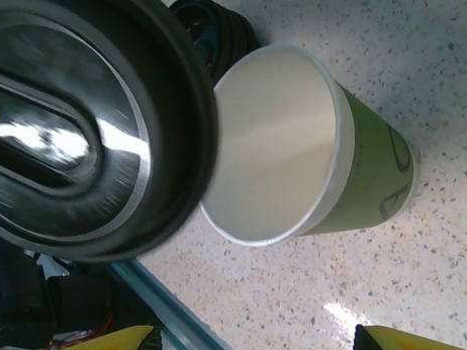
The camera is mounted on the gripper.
Input: Left of the end effector or right of it, where's the coffee cup @ (320, 149)?
Output: right
Input: How far forward, along the gripper's axis, is the coffee cup @ (320, 149) from the tips of the jaws, in inches?
Output: 7.2
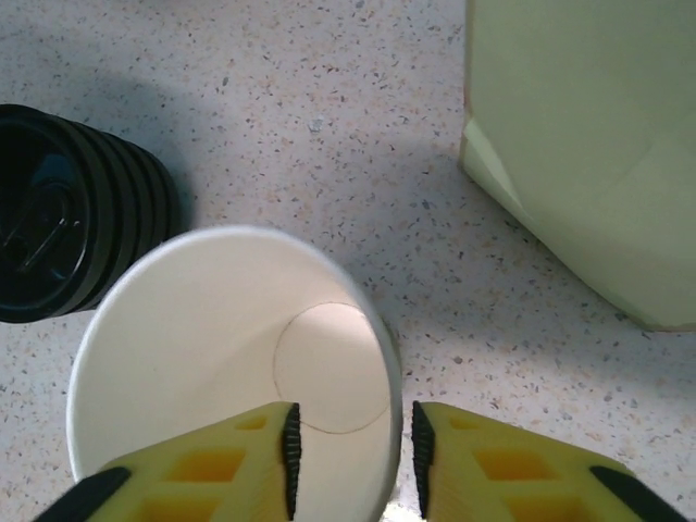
Input: Left of the end effector or right of it, where's the pale green paper bag @ (587, 141)?
Output: right
Input: How far forward, along the gripper's axis, is the pale green paper bag @ (587, 141) from the tips of the jaws, in inches?
Output: 1.0
